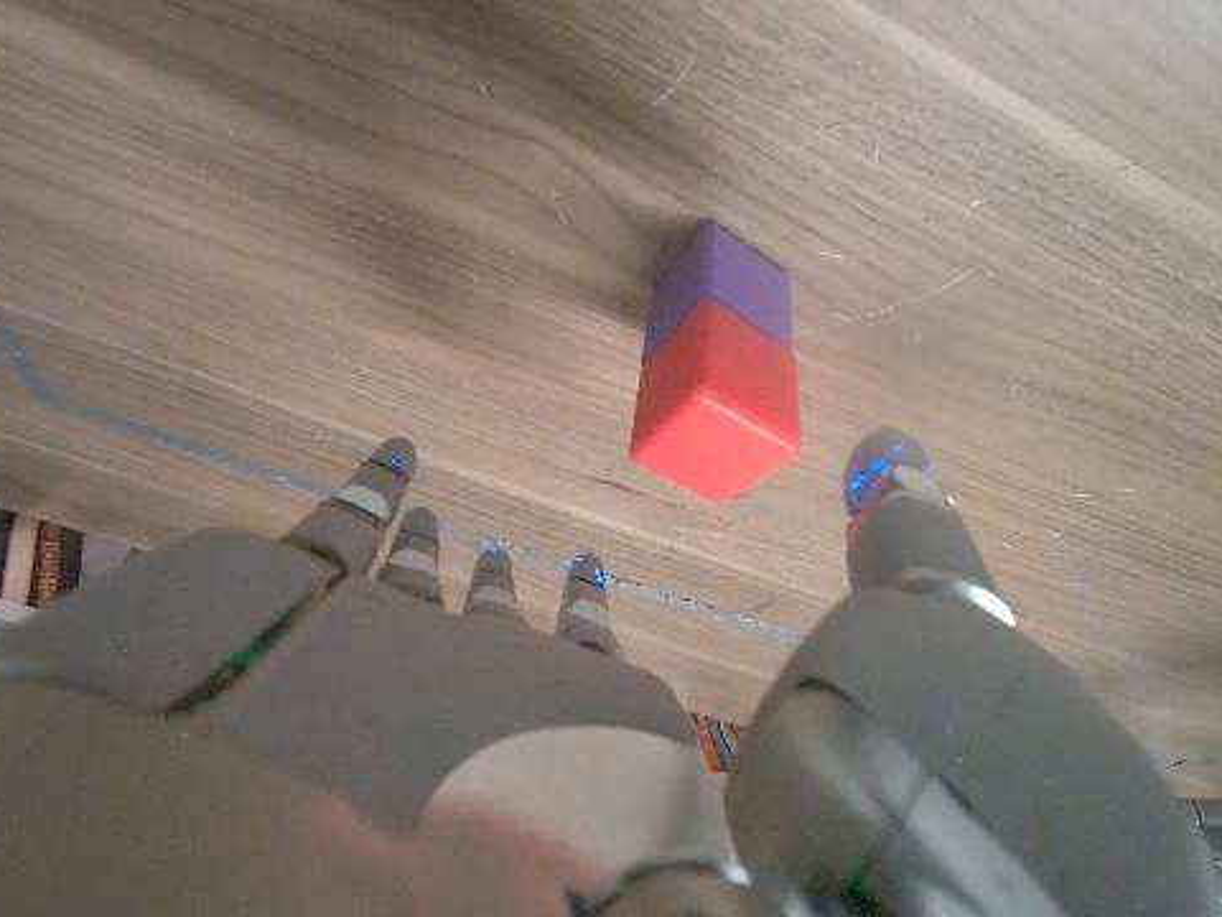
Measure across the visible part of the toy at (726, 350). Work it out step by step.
Physical span ≈ 8.9 cm
Endpoints: (708, 499), (741, 239)
Span in pixels = √((741 - 708)² + (499 - 239)²) = 262 px
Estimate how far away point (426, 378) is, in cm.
30.6
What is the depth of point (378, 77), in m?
0.193
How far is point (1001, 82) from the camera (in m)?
0.165
